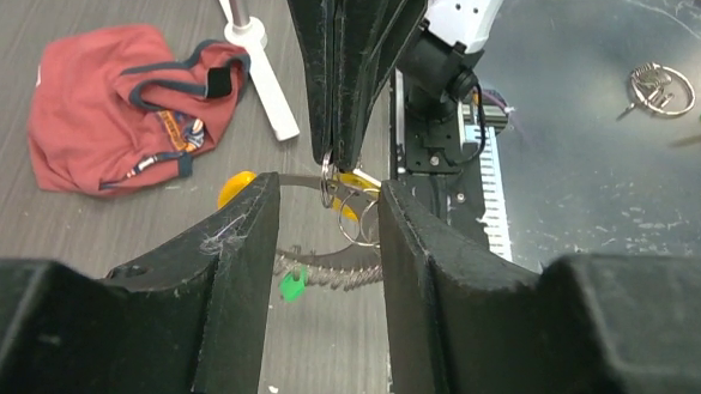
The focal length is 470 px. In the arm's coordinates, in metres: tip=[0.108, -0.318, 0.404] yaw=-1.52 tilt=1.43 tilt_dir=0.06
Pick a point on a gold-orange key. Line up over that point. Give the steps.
Gold-orange key: at (358, 191)
Spot straight below the gripper: (340, 342)
Offset right in the picture ~ 0.010 m
Offset up in the picture ~ 0.008 m
Picture right, in the arm's axes = (cos(yaw), sin(yaw)) = (cos(-1.52), sin(-1.52)) = (0.051, -0.999)
Picture up, in the arm's axes = (-sin(yaw), cos(yaw)) = (0.999, 0.051)
Move = offset right * picture right + offset up * picture up = 0.010 * (0.051, -0.999) + 0.008 * (0.999, 0.051) = (0.009, -0.010) m
New position = tip + move = (0.108, -0.318) + (0.009, -0.010) = (0.117, -0.328) m
Length of the move = sqrt(0.009**2 + (-0.010)**2) = 0.013 m
Lined up before the move (within 0.02 m)? 0.013 < 0.02, so yes
